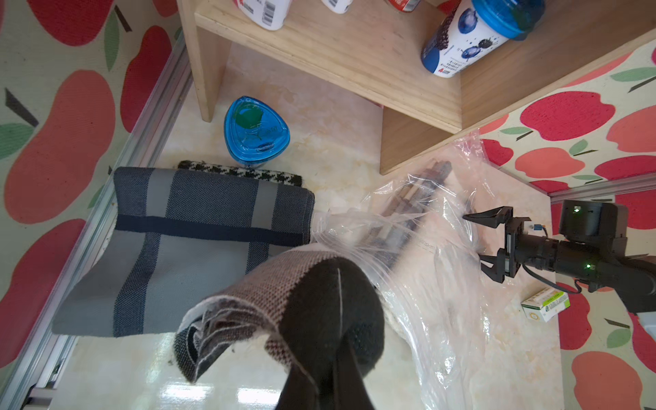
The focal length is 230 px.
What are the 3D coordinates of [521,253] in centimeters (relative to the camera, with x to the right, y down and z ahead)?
(34.6, 8.6, 40.2)

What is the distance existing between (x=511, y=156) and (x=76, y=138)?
3.240ft

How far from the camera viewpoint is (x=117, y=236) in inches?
12.61

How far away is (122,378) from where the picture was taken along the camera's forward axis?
0.313 m

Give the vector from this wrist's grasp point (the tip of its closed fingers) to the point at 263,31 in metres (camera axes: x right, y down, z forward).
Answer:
(-0.067, -0.227, 0.159)

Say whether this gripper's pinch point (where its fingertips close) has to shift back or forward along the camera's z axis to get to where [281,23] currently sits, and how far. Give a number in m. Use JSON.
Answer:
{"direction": "forward", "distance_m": 0.156}

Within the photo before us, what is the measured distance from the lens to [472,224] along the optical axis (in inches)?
20.29

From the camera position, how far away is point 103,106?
0.321 m

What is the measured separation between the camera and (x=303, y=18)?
27.7 cm

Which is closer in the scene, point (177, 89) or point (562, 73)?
point (562, 73)

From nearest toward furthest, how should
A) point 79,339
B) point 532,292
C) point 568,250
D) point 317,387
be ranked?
point 317,387 < point 79,339 < point 568,250 < point 532,292

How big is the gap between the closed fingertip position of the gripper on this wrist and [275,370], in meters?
0.370

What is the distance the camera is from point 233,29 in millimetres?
242

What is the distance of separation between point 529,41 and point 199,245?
490 millimetres

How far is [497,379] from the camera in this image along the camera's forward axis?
1.832ft

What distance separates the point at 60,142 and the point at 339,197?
0.412 meters

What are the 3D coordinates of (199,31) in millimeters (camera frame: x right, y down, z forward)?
(-139, -178, 256)

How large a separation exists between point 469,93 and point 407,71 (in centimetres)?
10.4

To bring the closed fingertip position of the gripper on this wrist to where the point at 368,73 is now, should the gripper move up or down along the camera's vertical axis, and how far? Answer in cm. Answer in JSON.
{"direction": "up", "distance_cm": 20.7}

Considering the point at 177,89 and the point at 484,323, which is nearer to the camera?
the point at 177,89

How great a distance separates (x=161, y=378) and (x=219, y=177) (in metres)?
0.283

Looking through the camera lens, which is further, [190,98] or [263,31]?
[190,98]

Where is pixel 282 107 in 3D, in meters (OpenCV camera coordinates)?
(-0.088, -0.184, 0.482)

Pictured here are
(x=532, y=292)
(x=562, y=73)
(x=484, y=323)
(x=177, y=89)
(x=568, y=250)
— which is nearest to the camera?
(x=562, y=73)

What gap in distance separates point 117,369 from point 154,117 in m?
0.371

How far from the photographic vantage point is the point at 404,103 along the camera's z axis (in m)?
0.315

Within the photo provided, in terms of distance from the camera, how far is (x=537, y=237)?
0.402 metres
